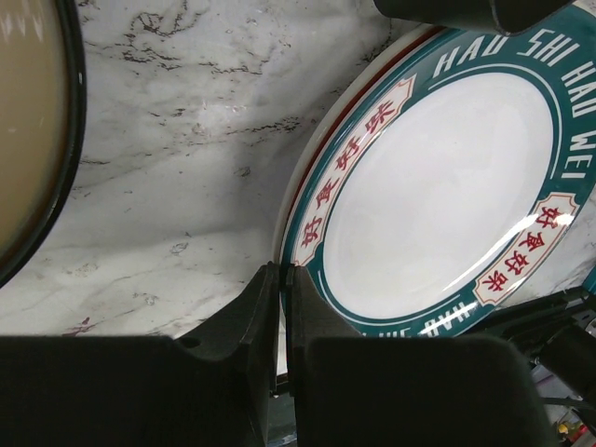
What's the range from the camera to the spot at pixel <221, 193>?
Answer: approx. 15.7 cm
What's the range from the camera to the spot at pixel <252, 133>?
Answer: approx. 14.9 cm
What's the range from the camera to the spot at pixel <87, 52>?
Answer: approx. 11.2 cm
